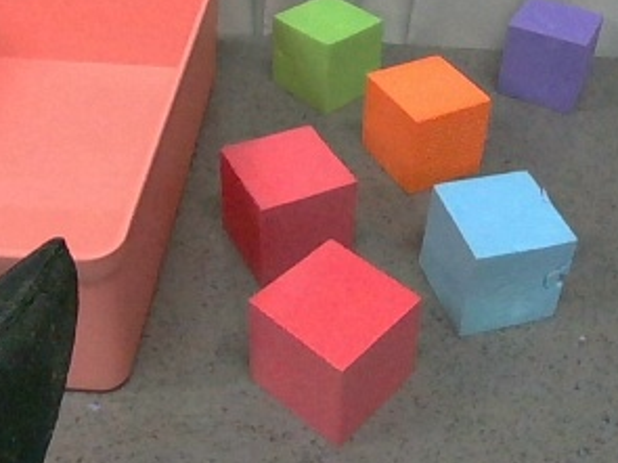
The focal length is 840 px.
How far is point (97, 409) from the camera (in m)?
0.405
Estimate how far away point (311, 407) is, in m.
0.394
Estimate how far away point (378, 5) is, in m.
0.734
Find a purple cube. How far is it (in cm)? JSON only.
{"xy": [549, 34], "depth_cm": 63.0}
